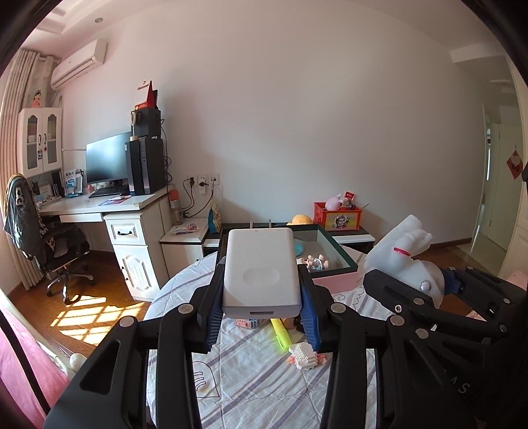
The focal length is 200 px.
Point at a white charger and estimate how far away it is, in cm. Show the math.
Pixel: (261, 277)
Endpoints: (224, 274), (297, 272)
Size in pixels = sqrt((297 - 224)^2 + (274 - 272)^2) = 73 px
Real size: about 3.9 cm
Depth = focal length * real size / size in pixels = 200 * 3.9 / 73 = 10.7 cm
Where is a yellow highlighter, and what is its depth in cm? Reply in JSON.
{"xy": [281, 332], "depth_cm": 27.0}
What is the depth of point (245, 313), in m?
0.095
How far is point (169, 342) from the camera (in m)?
0.056
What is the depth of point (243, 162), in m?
1.461
